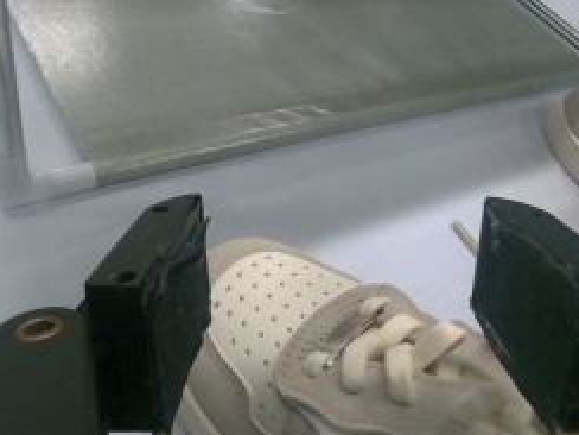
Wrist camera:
Input: How much distance separates the camera from the spot at column 48, row 398?
1. 6.0cm
2. 9.9cm
Output: 1.
Input: How much distance separates the camera from the spot at column 98, row 215?
1. 8.6cm
2. 13.5cm
3. 21.3cm
Output: 3.
Input: How much distance separates the camera from the spot at column 224, row 110?
1. 27.4cm
2. 10.5cm
3. 17.0cm
4. 44.2cm
Output: 1.
Input: How much distance separates the camera from the spot at column 271, row 51?
1. 32.3cm
2. 64.2cm
3. 127.6cm
Output: 1.
Input: How much distance separates the camera from the spot at column 278, row 288?
1. 9.1cm
2. 16.2cm
3. 28.9cm
Output: 2.
